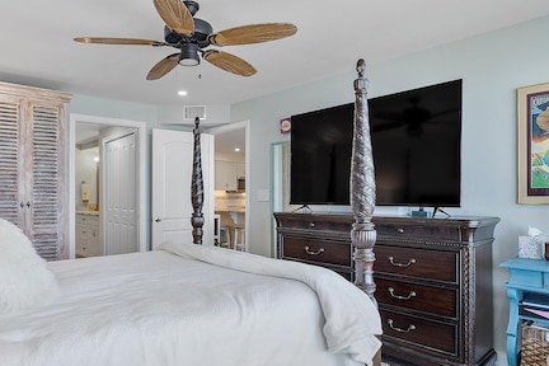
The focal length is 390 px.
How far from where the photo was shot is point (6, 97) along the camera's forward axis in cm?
341

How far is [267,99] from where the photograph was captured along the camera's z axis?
4689 mm

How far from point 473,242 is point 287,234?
1486 mm

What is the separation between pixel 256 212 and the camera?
4.78 metres

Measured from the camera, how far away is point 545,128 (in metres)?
2.87

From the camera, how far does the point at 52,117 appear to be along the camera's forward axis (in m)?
3.70

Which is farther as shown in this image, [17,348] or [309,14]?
[309,14]

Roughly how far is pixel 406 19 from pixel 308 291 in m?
2.13

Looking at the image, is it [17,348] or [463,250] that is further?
[463,250]

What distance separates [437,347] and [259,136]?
2945 millimetres

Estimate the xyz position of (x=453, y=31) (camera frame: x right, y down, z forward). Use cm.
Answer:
(127, -109, 311)

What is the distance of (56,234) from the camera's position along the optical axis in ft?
12.0

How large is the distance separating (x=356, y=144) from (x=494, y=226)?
160 centimetres

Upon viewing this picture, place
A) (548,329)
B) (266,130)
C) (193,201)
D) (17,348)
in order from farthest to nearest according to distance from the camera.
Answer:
(266,130) > (193,201) > (548,329) > (17,348)

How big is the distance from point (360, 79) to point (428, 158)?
1329 millimetres

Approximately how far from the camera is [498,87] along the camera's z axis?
3090 mm

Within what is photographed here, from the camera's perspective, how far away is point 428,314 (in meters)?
2.72

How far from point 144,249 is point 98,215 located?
198 centimetres

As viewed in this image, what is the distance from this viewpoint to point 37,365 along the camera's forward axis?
2.95 ft

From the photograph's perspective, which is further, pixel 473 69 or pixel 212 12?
pixel 473 69

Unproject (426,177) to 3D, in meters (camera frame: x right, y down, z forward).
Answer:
(1.12, -0.03, 3.12)

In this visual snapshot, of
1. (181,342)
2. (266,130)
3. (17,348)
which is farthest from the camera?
(266,130)

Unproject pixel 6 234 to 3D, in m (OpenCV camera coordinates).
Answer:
(-1.01, 0.19, 1.34)
